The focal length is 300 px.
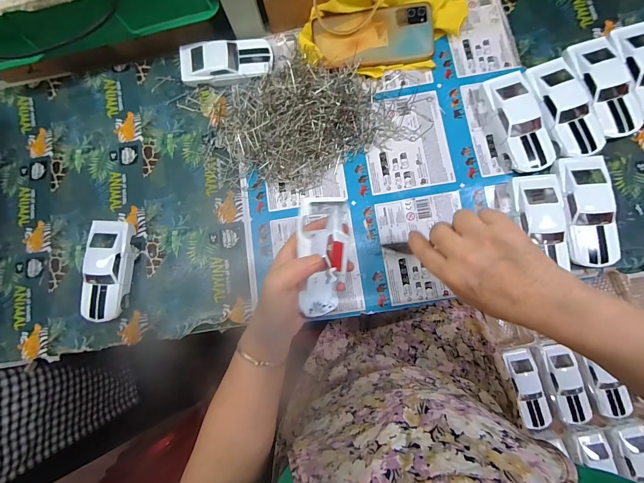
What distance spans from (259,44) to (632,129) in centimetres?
49.5

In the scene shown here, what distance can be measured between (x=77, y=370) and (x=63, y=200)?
0.31 metres

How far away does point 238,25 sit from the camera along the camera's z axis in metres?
0.42

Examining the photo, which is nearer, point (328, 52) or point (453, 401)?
point (453, 401)

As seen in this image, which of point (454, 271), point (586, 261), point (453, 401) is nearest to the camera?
point (454, 271)

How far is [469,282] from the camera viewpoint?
0.26 meters

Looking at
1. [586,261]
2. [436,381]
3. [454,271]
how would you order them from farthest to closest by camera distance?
[436,381]
[586,261]
[454,271]

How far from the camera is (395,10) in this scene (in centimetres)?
41.5

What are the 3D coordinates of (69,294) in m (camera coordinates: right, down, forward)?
(-0.352, 0.074, 0.423)

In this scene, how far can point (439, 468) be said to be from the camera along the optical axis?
236 mm

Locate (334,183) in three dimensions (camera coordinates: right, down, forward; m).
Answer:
(0.017, -0.079, 0.413)

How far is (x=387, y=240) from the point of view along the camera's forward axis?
1.290 ft

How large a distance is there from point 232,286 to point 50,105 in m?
0.41

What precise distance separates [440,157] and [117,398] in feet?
2.41

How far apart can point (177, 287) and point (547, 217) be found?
490 millimetres

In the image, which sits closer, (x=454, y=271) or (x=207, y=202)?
(x=454, y=271)

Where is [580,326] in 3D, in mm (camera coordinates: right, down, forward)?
(195, 64, 229)

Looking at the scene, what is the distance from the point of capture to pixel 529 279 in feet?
0.81

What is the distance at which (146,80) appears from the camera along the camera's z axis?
1.502 feet

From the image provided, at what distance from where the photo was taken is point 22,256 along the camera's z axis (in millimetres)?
438

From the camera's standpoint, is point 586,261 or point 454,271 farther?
point 586,261

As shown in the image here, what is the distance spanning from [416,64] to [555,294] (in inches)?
13.74

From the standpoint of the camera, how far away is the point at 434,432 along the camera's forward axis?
0.890 ft
